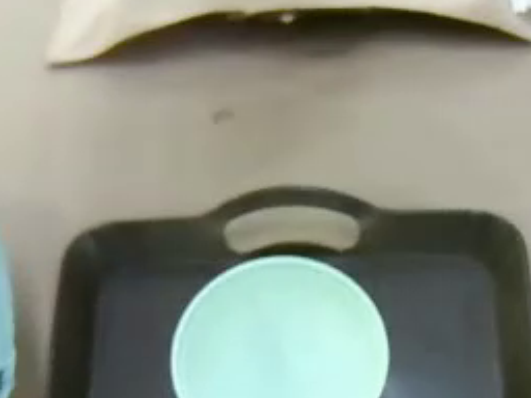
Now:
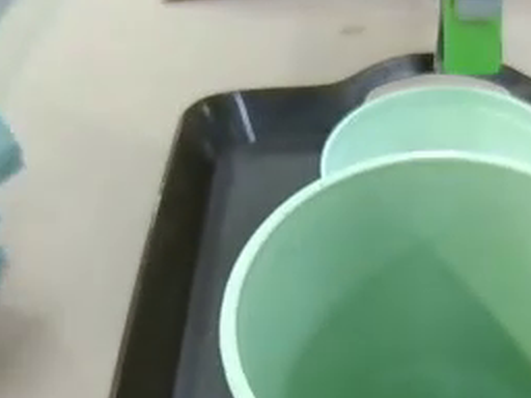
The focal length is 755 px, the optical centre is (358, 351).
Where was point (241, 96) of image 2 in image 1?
[118, 227]
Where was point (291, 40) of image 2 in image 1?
[167, 129]
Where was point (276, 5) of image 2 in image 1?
[156, 78]
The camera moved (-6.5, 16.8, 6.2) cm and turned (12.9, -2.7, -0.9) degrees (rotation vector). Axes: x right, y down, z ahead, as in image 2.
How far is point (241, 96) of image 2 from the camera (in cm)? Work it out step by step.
Match in image 1: (118, 227)
Lens distortion: too large to triangulate
Depth: about 40.3 cm
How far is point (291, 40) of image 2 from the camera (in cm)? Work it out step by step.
Match in image 1: (167, 129)
Lens distortion: too large to triangulate
Depth: about 48.1 cm
